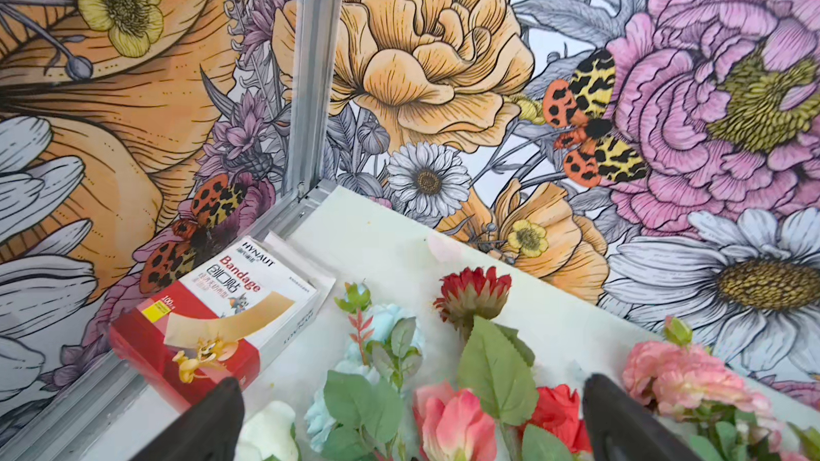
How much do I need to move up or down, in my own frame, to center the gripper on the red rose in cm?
down by 21.4 centimetres
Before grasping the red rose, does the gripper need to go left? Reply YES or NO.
NO
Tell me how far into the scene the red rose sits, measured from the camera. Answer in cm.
31.5 centimetres
